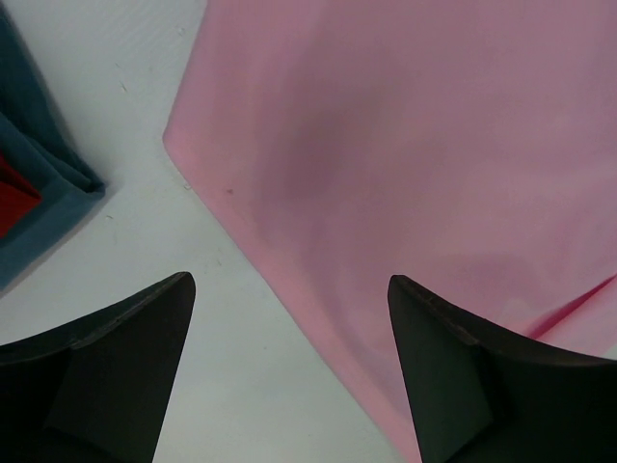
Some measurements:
Estimate the distance that separates the spot at pixel column 319, row 294 and the spot at pixel column 440, row 414. Report lengths in mm.
Answer: about 189 millimetres
How far from the camera would you say the spot at pixel column 510, row 151 is? Report lengths in mm.
Answer: about 241 millimetres
Determine the distance from the spot at pixel column 181, row 206 to the spot at pixel column 510, row 151. Report lengths in mm.
Answer: about 222 millimetres
